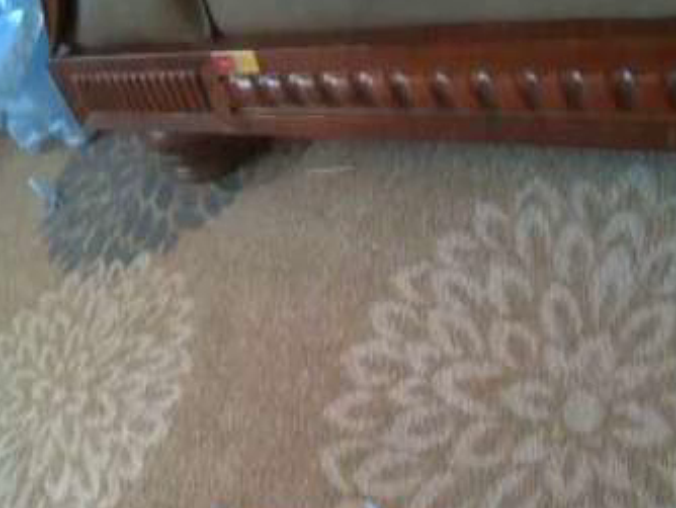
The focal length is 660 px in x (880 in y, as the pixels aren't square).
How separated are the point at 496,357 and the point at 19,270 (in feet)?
2.184

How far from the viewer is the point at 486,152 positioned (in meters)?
0.725

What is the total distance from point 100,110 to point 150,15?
0.521 ft

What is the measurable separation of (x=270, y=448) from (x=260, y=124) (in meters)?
0.270

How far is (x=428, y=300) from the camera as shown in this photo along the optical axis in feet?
2.080

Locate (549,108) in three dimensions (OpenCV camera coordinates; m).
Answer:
(0.177, -0.091, 0.553)

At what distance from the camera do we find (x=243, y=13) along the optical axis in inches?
26.51

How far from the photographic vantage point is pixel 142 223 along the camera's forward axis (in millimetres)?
882

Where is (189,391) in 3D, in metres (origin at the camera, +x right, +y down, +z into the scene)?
(-0.152, 0.107, 0.678)

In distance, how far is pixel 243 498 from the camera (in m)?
0.578

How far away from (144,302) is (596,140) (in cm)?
51.5

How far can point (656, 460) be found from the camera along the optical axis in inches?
18.41

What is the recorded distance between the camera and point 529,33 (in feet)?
1.759

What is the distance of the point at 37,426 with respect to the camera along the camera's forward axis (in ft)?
2.372

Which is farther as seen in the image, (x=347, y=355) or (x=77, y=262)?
(x=77, y=262)

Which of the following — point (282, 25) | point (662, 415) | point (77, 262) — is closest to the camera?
point (662, 415)

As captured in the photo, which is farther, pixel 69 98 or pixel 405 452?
pixel 69 98

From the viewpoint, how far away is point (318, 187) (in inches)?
31.43

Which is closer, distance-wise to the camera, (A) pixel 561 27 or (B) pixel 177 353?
(A) pixel 561 27

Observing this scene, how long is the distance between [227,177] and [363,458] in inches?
16.18

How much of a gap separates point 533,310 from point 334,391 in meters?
0.190

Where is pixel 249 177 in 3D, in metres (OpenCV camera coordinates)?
(-0.111, -0.071, 0.860)

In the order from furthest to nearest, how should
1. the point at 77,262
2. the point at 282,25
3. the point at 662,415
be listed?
the point at 77,262 → the point at 282,25 → the point at 662,415
